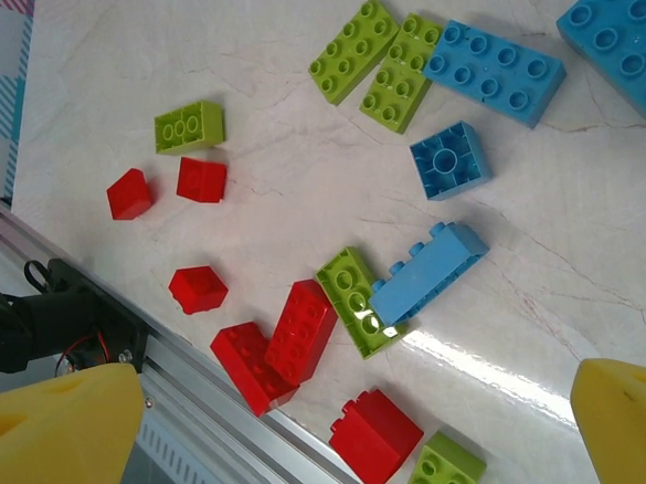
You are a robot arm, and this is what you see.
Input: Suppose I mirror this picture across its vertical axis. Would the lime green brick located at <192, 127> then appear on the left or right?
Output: Right.
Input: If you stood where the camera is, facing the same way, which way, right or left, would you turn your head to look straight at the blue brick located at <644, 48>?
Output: Right.
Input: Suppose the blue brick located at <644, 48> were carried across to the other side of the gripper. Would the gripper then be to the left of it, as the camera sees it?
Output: No.
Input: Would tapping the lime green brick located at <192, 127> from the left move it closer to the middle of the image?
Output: Yes.
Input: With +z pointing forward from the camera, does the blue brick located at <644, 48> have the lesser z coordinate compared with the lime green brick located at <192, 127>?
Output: Yes.
